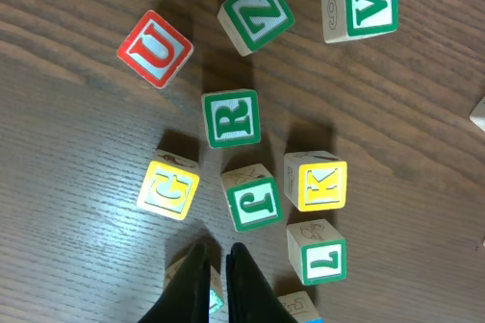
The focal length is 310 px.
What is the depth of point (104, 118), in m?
0.198
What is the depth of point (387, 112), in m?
0.215
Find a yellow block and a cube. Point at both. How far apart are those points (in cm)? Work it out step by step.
Yellow block: at (321, 175), depth ≈ 18.7 cm
Cube: at (317, 244), depth ≈ 19.8 cm
Offset across the image ≈ 4.5 cm
Depth offset = 19.8 − 18.7 = 1.1 cm
Total distance = √(offset across the image² + depth offset²) = √(4.5² + 1.1²) = 4.6 cm
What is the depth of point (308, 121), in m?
0.211
